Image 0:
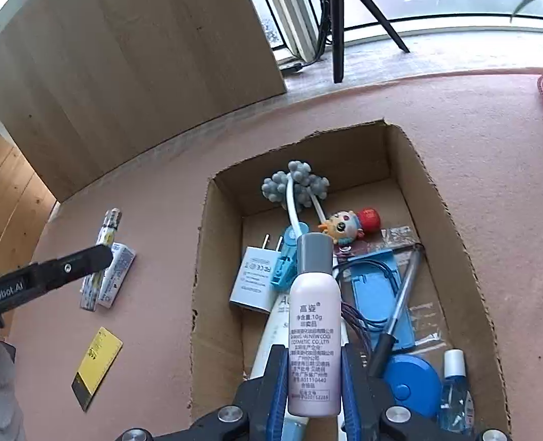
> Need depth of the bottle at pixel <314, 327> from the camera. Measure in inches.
4 in
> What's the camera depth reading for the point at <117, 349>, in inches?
12 in
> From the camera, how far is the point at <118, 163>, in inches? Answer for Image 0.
22 in
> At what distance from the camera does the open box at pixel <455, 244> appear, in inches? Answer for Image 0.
6 in
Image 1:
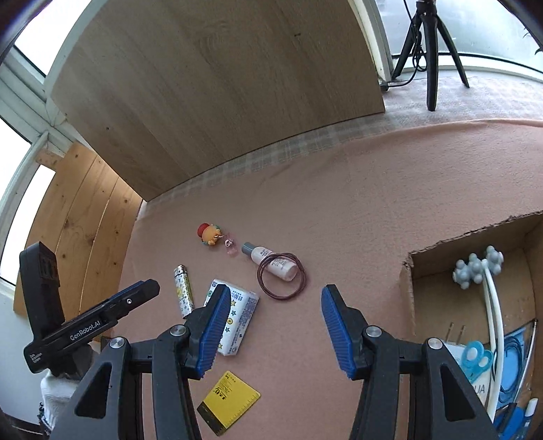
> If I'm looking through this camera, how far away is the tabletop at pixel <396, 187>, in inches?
8 in
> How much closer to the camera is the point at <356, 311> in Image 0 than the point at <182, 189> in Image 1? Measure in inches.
9 in
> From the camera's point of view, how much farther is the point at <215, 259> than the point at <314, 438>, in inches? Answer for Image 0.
3 in
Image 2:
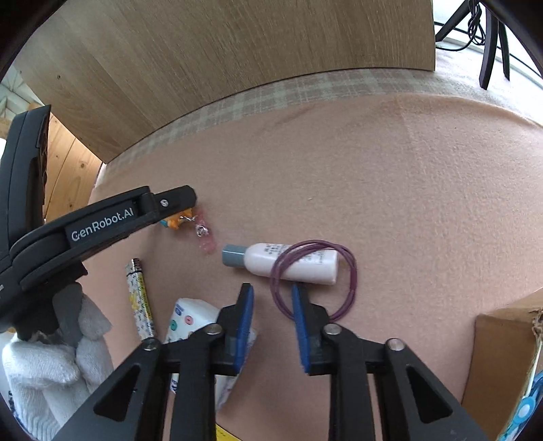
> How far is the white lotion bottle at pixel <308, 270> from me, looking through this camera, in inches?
4 in
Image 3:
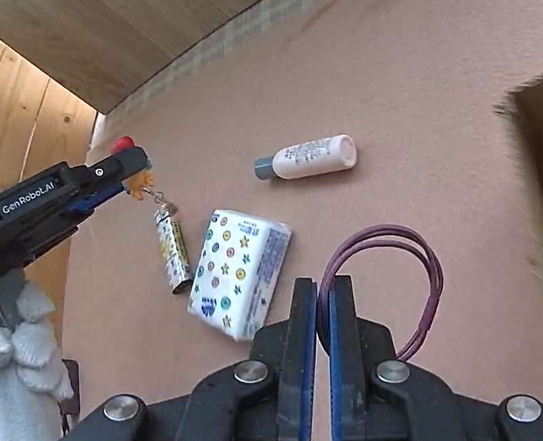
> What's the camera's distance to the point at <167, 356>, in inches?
13 in
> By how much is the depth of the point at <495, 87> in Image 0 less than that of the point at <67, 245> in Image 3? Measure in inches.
8 in
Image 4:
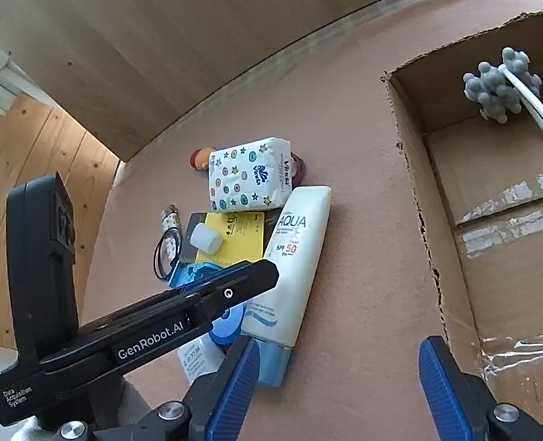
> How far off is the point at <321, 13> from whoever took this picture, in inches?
15 in
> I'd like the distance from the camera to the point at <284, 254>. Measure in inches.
9 in
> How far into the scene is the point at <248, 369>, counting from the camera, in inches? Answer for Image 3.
3 in
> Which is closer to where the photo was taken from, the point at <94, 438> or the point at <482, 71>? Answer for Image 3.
the point at <94, 438>
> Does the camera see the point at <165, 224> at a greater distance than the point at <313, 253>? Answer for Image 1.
yes
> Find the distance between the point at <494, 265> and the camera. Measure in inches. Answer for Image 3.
7 in
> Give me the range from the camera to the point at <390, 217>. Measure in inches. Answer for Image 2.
5 in
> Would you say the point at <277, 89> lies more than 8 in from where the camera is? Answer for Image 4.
yes
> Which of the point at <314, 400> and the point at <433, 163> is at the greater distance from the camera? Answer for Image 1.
the point at <433, 163>
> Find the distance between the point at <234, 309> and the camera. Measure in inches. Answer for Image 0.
10 in
